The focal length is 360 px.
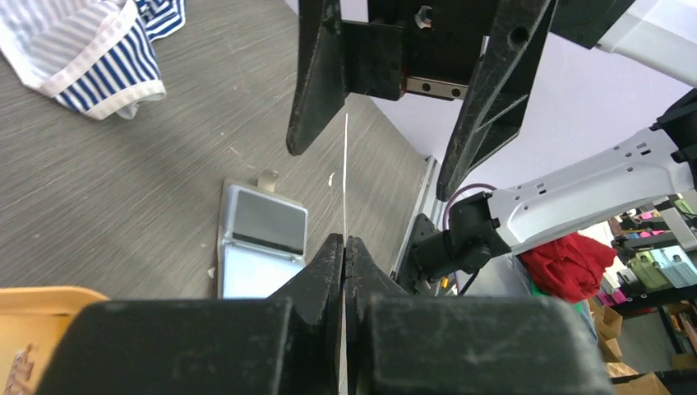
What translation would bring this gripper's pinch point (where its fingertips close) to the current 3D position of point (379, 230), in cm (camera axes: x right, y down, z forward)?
(5.0, 2.8, 39.0)

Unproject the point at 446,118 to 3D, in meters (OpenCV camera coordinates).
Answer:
(0.202, -0.168, 0.727)

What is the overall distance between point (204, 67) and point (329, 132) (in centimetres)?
20.5

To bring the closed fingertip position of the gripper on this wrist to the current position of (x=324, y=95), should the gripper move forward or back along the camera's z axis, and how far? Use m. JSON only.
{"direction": "forward", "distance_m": 0.072}

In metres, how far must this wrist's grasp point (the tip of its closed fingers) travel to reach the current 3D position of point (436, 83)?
0.137

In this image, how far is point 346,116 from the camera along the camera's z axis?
24.77 inches

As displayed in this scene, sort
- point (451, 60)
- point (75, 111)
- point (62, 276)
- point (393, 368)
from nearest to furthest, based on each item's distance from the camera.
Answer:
point (393, 368) < point (451, 60) < point (62, 276) < point (75, 111)

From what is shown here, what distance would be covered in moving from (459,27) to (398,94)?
0.057m

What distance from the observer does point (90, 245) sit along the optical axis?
27.5 centimetres

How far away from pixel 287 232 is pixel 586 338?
373mm

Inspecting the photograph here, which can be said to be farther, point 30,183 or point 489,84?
point 30,183

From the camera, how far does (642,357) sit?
267.5 cm

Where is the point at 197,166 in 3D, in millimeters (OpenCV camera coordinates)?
(-159, -35, 374)

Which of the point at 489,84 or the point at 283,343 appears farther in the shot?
the point at 489,84

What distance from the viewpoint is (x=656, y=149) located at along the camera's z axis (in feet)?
1.208

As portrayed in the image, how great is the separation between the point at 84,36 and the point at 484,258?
1.603 ft

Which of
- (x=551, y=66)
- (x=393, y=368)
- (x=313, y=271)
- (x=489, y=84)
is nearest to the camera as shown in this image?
(x=393, y=368)

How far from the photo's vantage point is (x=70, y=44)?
0.990 ft

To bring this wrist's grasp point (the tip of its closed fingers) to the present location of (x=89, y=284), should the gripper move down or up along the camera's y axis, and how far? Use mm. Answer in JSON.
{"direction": "down", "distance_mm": 45}

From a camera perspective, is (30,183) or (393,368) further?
(30,183)

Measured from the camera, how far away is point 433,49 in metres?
0.220

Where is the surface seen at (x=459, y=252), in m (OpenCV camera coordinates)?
(0.153, 0.071, 0.485)

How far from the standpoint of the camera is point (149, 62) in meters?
0.323

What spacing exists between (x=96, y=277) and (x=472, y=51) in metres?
0.308

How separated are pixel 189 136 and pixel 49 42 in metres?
0.135

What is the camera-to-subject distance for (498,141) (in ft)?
0.665

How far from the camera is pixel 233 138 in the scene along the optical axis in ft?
1.400
